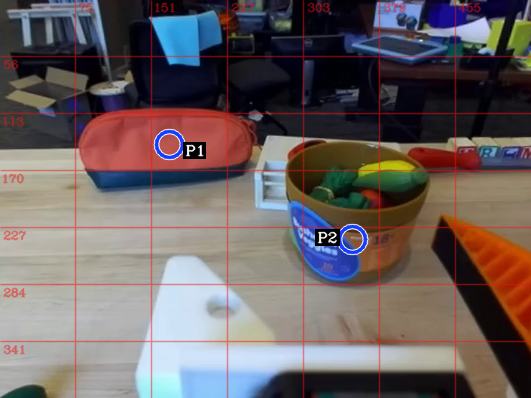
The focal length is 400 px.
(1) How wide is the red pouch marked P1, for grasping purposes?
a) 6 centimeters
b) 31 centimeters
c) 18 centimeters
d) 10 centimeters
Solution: d
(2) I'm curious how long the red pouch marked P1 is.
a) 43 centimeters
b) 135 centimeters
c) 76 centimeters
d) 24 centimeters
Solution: d
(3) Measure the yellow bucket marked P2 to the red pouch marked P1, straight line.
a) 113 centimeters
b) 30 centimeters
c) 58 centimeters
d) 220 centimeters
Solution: b
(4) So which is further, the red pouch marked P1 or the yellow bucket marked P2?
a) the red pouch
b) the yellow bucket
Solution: a
